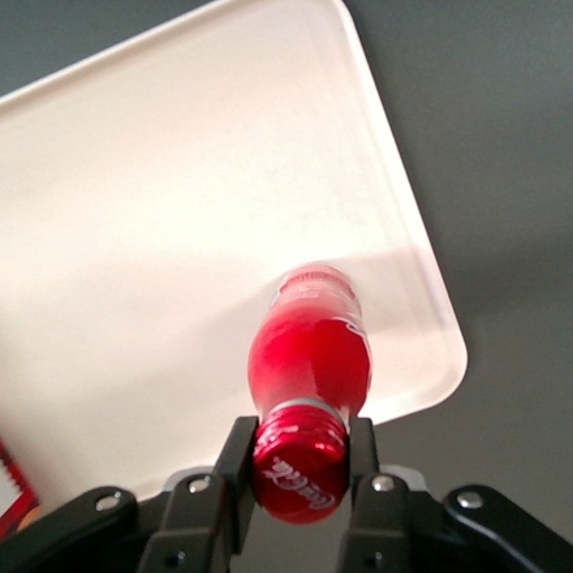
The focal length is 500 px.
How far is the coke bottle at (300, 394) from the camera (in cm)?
18.0
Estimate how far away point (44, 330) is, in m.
0.315
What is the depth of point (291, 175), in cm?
28.8
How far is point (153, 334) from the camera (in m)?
0.315
